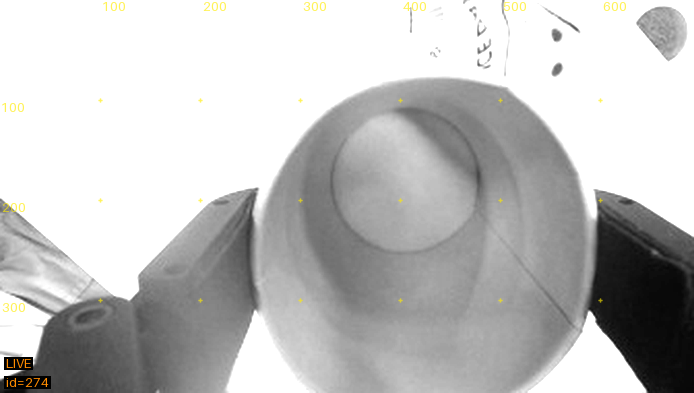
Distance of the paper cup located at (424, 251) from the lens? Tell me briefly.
About 17.2 centimetres.
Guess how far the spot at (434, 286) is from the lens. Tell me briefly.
Depth: 15.7 centimetres.
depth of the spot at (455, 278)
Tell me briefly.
I'd say 15.4 centimetres.
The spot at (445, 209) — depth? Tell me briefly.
The spot at (445, 209) sits about 16.9 centimetres away.
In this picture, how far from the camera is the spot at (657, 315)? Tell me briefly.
Maybe 7.1 centimetres.
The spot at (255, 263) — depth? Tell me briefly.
Close to 8.9 centimetres.
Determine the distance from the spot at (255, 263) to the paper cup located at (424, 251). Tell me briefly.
9.7 centimetres
